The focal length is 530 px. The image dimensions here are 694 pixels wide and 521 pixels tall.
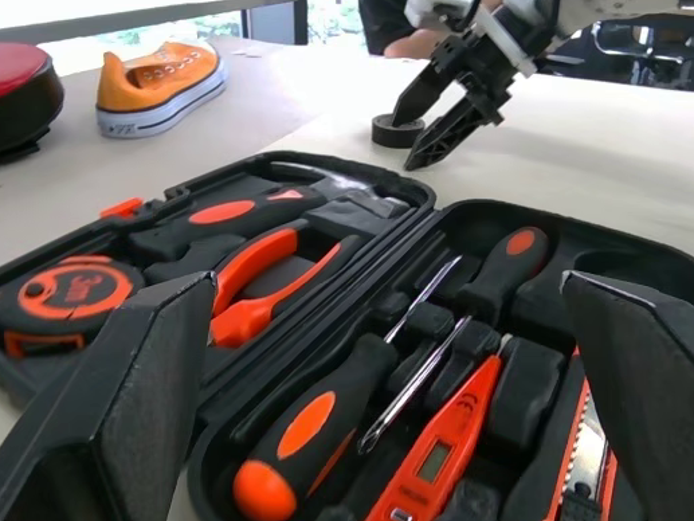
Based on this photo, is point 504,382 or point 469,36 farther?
point 469,36

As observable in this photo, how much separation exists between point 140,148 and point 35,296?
10.81 inches

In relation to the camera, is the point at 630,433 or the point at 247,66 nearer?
the point at 630,433

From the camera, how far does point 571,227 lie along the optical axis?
11.58 inches

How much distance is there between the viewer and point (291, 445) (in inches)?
6.67

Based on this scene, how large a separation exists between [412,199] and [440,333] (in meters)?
0.128

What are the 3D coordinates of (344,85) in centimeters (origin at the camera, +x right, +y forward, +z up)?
(-0.3, 66.1, 21.7)

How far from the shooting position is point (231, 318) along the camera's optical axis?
217 mm

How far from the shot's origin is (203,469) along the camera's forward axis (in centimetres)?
16.1

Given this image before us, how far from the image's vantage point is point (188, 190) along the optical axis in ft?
1.063

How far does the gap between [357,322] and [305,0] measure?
1.372m

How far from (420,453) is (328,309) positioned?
0.076 m

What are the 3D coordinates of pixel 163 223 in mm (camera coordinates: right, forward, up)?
(-100, 290, 20)

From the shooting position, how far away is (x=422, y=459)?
0.169 m

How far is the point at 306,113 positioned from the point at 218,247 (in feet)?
1.084

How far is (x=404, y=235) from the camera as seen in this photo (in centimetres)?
28.4

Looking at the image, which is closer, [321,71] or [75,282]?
[75,282]

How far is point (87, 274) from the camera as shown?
0.241 meters

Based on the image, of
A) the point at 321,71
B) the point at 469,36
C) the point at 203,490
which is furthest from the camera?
the point at 321,71

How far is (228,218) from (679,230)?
0.962ft

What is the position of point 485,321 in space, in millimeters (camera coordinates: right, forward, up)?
(62, 237, -27)

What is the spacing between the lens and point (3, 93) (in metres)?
0.395

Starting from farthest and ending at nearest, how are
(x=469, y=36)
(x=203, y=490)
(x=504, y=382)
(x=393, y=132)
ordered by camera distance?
(x=393, y=132) → (x=469, y=36) → (x=504, y=382) → (x=203, y=490)
